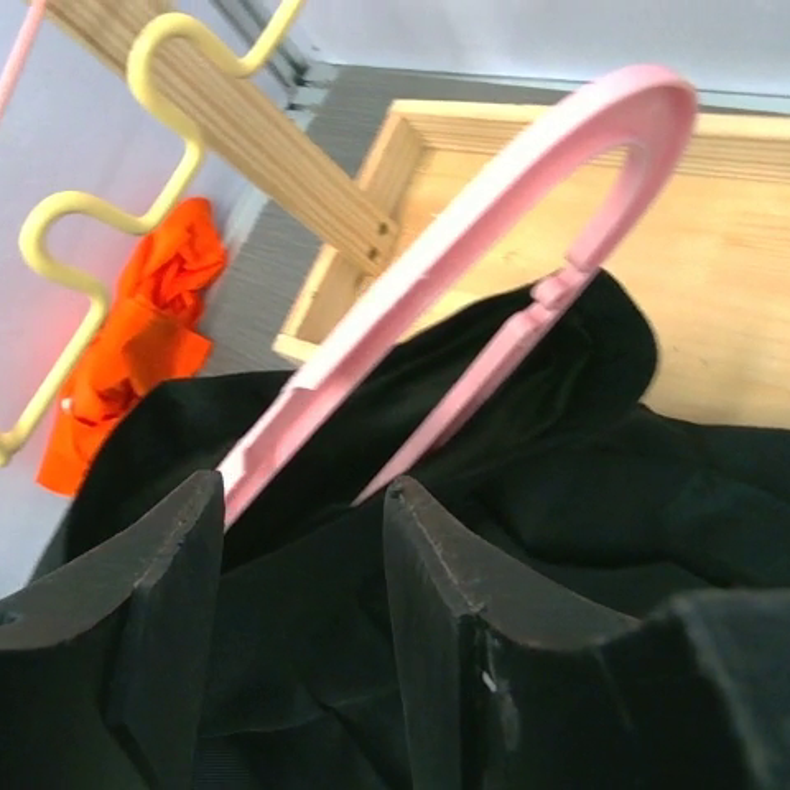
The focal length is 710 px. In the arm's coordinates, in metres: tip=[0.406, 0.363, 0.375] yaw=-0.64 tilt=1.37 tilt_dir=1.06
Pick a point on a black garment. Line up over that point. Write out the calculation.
Black garment: pixel (649, 506)
Going straight down, the gripper lands at: (619, 659)
Offset right in the picture ≈ 0.038 m
Offset up in the picture ≈ 0.072 m
Picture right, in the arm's axes = (cos(yaw), sin(yaw)) = (cos(-0.64), sin(-0.64)) = (0.802, -0.597)
Picture up, in the arm's axes = (-sin(yaw), cos(yaw)) = (0.597, 0.802)
Move = offset right × picture right + offset up × picture up = 0.038 × (0.802, -0.597) + 0.072 × (0.597, 0.802) = (0.073, 0.035) m
Goal = tip + move = (0.406, 0.363) + (0.073, 0.035) = (0.479, 0.398) m
Length of the move = √(0.073² + 0.035²) = 0.081 m
Lined up to begin with (within 0.02 m)? 0.081 ≥ 0.02, so no
